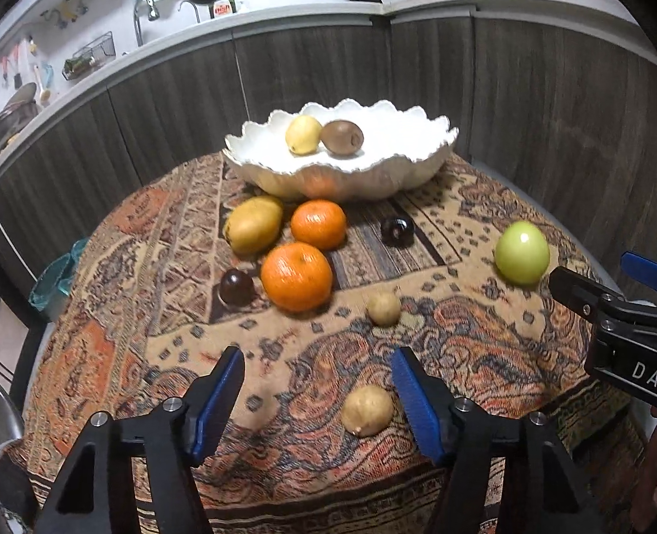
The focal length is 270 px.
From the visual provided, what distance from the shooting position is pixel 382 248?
0.749ft

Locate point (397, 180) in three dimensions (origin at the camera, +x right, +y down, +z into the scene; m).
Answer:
(0.061, -0.076, 0.228)

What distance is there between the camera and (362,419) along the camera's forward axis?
114 millimetres

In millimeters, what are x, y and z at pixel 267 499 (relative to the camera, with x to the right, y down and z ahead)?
(-28, 113, 95)

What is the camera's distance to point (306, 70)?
632 millimetres

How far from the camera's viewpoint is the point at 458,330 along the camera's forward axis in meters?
0.155

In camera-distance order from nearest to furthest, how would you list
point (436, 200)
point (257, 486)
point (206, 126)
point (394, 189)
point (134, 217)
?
point (257, 486)
point (394, 189)
point (436, 200)
point (134, 217)
point (206, 126)

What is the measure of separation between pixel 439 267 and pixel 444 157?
4.57 inches

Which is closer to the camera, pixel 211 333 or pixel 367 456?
pixel 367 456

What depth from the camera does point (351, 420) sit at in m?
0.116

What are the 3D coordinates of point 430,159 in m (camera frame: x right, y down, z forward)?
(0.094, -0.099, 0.224)

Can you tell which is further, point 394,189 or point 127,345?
point 394,189

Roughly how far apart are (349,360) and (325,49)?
80.6 cm

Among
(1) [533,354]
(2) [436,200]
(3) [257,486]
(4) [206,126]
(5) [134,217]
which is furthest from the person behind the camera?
(4) [206,126]

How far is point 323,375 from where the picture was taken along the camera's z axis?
14.8 centimetres

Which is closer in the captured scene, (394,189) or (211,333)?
(211,333)

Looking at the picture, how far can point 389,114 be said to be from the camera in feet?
1.230

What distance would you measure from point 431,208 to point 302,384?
21.0 centimetres

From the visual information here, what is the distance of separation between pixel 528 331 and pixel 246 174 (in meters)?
0.288

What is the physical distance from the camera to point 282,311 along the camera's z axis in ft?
0.611

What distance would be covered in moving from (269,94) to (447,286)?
73.5 centimetres

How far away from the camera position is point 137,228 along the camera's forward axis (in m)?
0.295

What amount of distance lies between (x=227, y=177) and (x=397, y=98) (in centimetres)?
61.4
